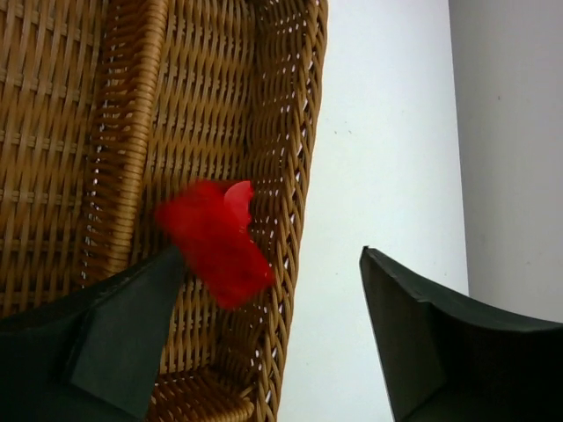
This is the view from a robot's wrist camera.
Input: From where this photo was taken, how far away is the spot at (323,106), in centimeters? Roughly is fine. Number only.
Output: 30
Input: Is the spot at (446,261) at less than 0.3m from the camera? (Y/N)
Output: N
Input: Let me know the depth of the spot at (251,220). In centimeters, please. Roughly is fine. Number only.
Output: 22
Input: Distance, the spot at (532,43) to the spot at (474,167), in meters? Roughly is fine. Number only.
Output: 0.17
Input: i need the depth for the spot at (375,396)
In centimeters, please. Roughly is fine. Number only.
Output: 38
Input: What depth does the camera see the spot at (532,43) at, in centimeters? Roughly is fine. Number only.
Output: 43
